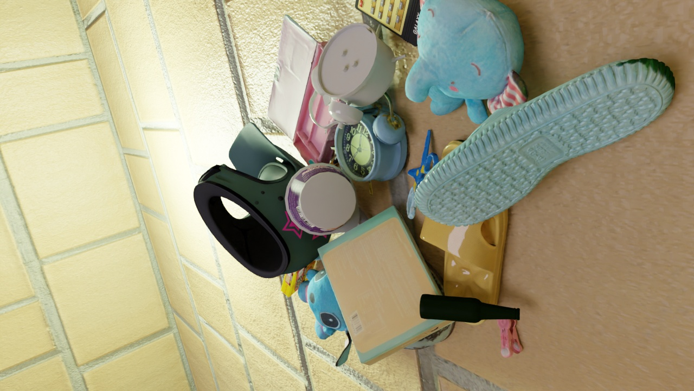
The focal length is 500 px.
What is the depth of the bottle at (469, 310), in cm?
63.6
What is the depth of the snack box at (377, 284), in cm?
73.7
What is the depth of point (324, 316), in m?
0.942
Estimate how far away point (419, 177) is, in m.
0.676
